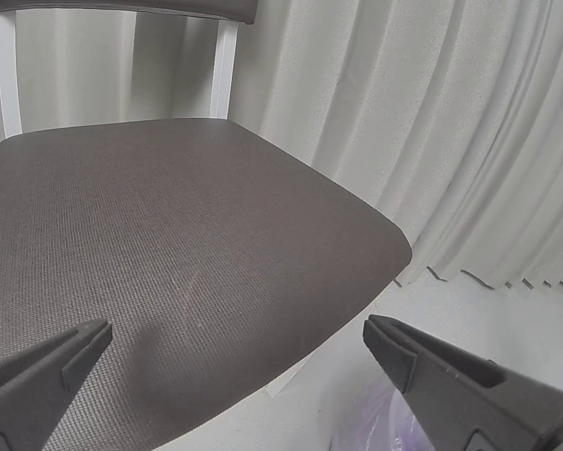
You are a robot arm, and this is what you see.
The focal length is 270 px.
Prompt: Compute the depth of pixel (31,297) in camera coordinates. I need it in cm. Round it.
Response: Measured from the camera, pixel (31,297) is 11 cm away.

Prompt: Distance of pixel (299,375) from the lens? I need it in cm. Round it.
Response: The distance from the camera to pixel (299,375) is 57 cm.

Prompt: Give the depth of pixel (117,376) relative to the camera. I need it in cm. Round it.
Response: In camera coordinates, pixel (117,376) has a depth of 10 cm.

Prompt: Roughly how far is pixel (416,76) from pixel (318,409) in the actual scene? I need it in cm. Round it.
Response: Between pixel (416,76) and pixel (318,409), the distance is 71 cm.

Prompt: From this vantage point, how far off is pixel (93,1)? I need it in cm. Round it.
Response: The z-distance from the camera to pixel (93,1) is 21 cm.

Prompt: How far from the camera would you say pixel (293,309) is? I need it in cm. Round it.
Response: The distance between the lens and pixel (293,309) is 17 cm.

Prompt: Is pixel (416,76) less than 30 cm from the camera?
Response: Nope.

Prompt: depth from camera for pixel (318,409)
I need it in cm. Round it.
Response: The distance from the camera to pixel (318,409) is 52 cm.

